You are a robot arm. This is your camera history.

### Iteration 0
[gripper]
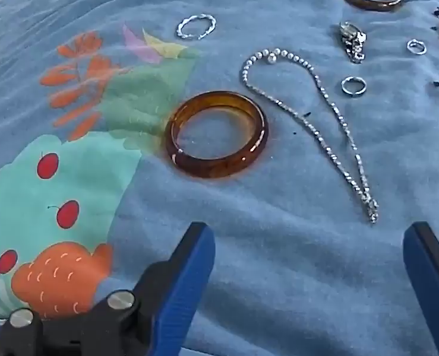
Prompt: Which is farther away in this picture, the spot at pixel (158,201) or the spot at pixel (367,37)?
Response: spot at pixel (367,37)

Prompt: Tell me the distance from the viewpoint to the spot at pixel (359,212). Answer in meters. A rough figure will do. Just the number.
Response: 0.21

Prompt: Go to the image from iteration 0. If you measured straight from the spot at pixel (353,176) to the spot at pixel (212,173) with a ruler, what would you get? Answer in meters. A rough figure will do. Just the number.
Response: 0.09


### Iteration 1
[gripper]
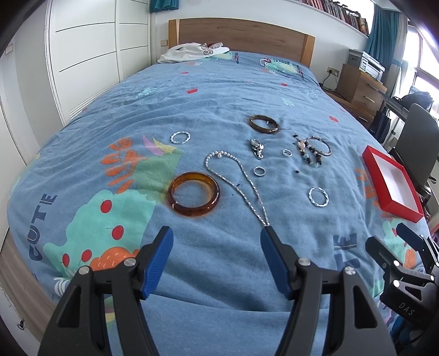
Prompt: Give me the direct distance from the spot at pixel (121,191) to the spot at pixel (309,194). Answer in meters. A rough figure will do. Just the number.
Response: 0.31

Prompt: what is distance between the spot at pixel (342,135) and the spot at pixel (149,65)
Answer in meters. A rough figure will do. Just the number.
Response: 2.11

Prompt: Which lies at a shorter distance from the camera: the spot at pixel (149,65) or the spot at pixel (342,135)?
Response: spot at pixel (342,135)

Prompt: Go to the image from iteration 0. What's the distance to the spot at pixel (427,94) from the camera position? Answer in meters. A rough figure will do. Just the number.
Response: 0.25

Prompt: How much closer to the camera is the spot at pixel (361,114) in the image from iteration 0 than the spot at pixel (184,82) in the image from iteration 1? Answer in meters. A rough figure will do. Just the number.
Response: 0.34


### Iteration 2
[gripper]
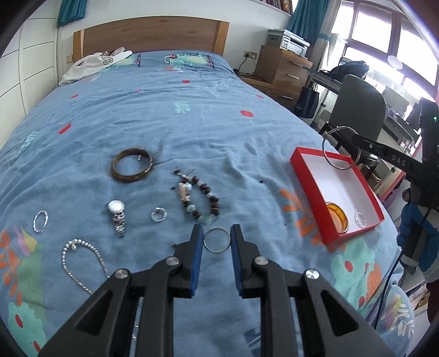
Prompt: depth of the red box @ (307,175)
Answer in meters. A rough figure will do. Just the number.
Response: 0.29

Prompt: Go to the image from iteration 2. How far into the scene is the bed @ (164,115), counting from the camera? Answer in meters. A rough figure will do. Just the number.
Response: 0.39

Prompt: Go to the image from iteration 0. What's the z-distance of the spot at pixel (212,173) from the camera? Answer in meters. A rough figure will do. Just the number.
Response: 0.25

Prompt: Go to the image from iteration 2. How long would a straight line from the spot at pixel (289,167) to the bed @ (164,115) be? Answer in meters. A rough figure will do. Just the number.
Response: 0.32

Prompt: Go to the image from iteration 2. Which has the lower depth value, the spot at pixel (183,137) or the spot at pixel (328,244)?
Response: spot at pixel (328,244)

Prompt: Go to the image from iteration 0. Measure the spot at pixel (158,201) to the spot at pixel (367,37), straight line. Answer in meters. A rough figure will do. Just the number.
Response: 0.24

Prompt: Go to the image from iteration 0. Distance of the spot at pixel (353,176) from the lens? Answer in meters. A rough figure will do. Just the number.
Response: 0.23

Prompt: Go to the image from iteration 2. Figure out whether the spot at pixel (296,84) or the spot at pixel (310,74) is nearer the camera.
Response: spot at pixel (310,74)

